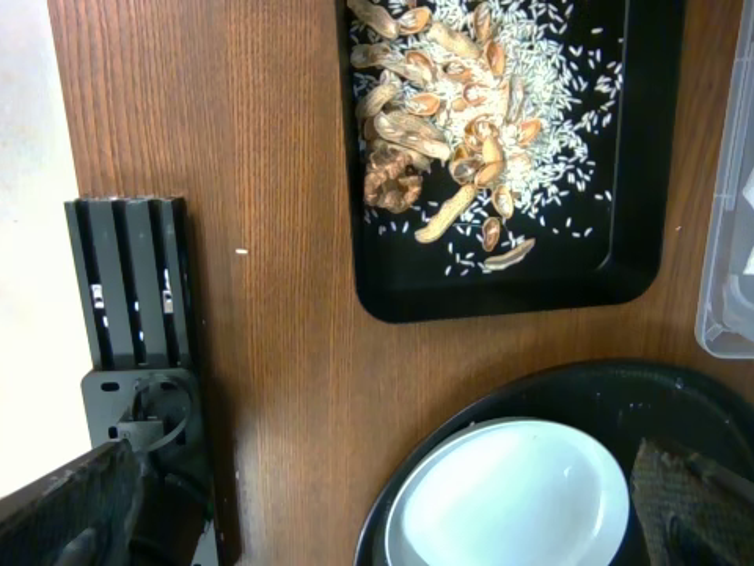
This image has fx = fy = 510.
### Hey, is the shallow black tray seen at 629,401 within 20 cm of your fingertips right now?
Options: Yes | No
No

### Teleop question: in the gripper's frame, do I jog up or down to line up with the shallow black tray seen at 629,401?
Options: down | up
down

